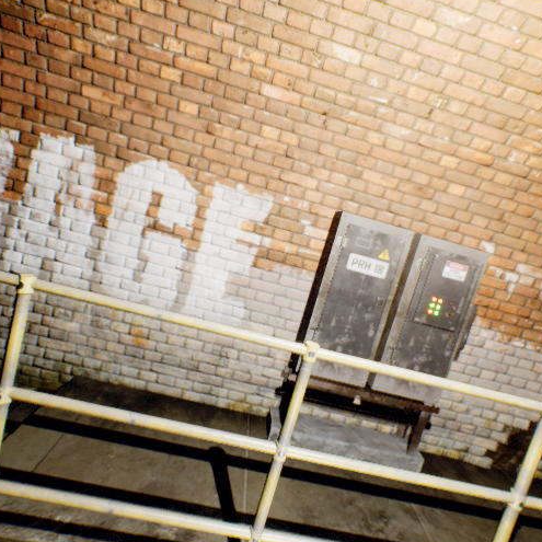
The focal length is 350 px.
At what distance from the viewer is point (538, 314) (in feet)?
10.2

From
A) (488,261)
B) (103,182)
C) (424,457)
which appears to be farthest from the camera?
(424,457)

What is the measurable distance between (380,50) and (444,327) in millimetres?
2085

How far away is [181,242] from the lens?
9.46 ft

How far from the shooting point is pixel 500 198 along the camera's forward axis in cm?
276

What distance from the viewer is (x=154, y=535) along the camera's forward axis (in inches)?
75.9

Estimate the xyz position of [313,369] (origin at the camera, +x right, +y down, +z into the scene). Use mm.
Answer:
(344, 775, 2816)

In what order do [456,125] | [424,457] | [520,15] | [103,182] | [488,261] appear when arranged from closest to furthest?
[520,15], [456,125], [103,182], [488,261], [424,457]

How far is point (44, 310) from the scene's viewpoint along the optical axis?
117 inches

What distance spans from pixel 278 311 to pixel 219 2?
227 cm

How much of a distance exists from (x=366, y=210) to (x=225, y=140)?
126cm

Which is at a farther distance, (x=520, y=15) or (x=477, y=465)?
(x=477, y=465)

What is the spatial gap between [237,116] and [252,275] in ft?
4.12

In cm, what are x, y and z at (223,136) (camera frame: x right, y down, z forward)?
(-36, -104, 264)

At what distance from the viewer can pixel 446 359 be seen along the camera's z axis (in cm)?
283

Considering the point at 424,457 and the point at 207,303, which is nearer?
the point at 207,303

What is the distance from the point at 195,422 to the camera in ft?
9.51

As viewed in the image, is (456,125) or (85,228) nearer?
(456,125)

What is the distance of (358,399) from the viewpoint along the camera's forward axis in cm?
322

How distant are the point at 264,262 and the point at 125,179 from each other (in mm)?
1278

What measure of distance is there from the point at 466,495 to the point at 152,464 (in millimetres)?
2482

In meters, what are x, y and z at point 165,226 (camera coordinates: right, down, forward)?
(-0.85, -0.37, 2.85)

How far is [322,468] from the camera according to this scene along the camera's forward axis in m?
2.76
